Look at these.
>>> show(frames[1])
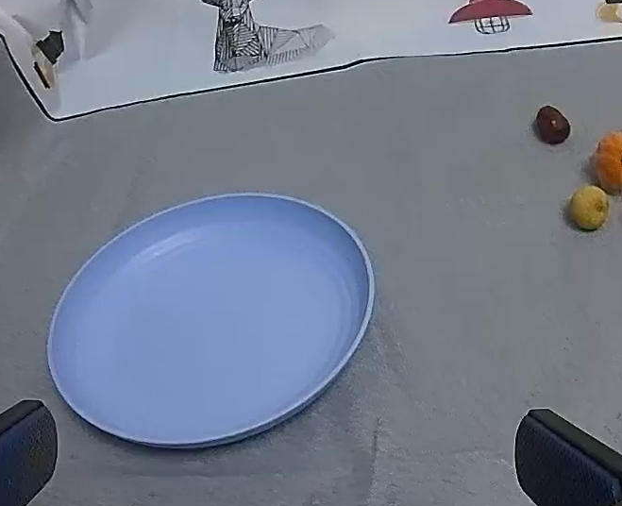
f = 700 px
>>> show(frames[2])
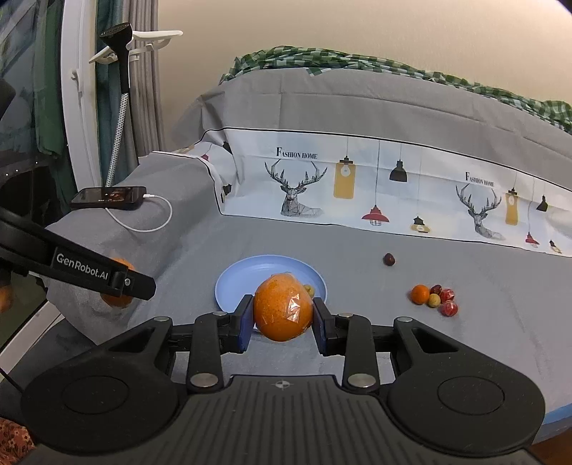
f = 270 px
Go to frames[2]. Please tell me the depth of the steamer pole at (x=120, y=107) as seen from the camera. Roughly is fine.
70cm
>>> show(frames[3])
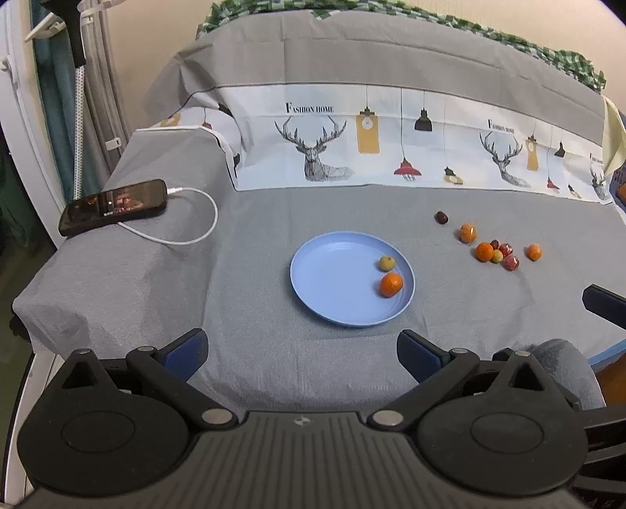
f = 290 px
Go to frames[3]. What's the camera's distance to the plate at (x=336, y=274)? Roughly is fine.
47cm
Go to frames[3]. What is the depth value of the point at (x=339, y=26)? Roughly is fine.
57cm
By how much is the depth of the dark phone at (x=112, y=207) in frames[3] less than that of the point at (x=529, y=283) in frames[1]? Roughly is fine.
8cm
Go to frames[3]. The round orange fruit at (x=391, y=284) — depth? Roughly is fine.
43cm
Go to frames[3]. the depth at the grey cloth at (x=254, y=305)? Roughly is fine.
43cm
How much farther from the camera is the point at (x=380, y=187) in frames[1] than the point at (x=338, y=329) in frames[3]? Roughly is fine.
9cm
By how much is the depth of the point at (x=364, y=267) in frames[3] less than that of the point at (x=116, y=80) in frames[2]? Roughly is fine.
23cm
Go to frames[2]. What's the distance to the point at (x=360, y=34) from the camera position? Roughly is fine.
72cm
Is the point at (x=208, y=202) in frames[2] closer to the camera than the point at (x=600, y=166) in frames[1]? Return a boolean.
false
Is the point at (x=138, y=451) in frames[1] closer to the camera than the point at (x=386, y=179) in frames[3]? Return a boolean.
true
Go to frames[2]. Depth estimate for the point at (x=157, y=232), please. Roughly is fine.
48cm
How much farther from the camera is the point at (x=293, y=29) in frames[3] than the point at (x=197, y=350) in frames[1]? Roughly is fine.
17cm
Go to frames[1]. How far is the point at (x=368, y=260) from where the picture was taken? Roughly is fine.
41cm
